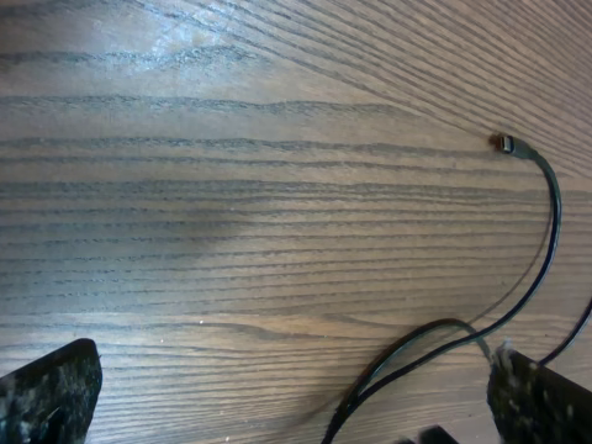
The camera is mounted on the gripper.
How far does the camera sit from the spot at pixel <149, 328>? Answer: 183 millimetres
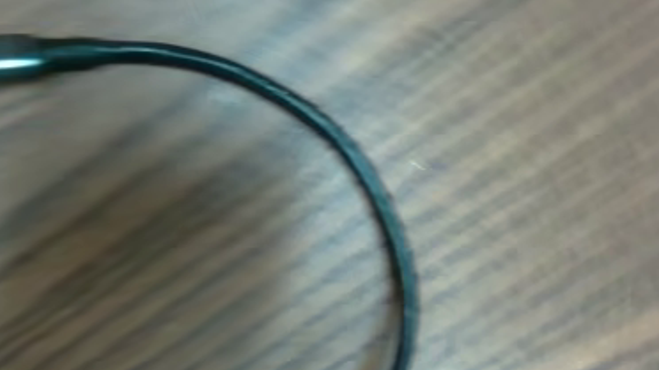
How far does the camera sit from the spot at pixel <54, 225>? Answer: 141 millimetres
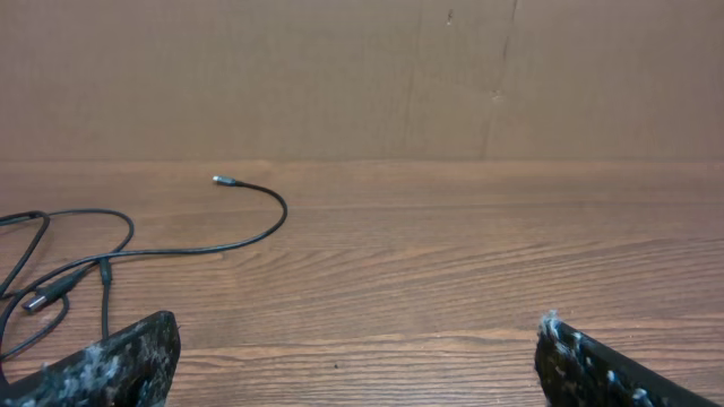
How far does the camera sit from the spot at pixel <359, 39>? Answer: 541 millimetres
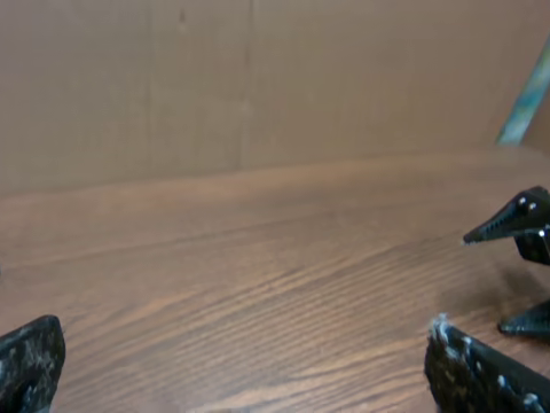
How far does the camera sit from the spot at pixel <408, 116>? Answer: 743 millimetres
